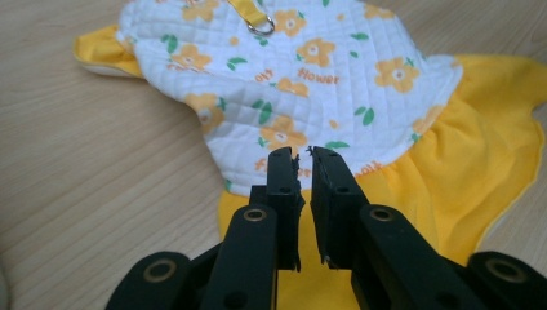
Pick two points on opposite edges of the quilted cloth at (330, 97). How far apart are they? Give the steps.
Real span ≈ 18.5 cm
Opposite edges: (172, 97), (449, 97)
Span in the image = 449 - 172 = 277 px
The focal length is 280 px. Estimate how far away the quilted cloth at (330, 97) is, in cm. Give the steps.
Distance from the camera = focal length × real span / span in the image = 280 × 18.5 / 277 = 18.7 cm
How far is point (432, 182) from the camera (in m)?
0.17
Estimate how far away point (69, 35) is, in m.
0.23
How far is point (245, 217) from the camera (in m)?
0.07
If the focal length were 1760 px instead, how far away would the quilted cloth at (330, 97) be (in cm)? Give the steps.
Distance from the camera = focal length × real span / span in the image = 1760 × 18.5 / 277 = 117.5 cm
